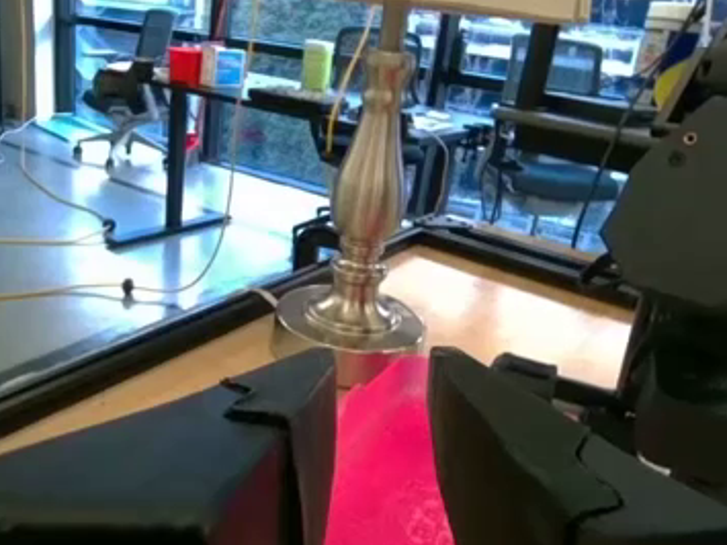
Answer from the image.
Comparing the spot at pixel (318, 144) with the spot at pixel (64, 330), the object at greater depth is the spot at pixel (318, 144).
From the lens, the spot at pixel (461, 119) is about 2.56 metres away.
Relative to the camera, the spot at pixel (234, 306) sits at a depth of 0.58 metres.
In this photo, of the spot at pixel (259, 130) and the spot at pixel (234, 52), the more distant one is the spot at pixel (259, 130).
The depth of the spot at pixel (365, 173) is 0.50 metres.
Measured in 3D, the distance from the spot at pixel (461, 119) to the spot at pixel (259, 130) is 1.66 metres.
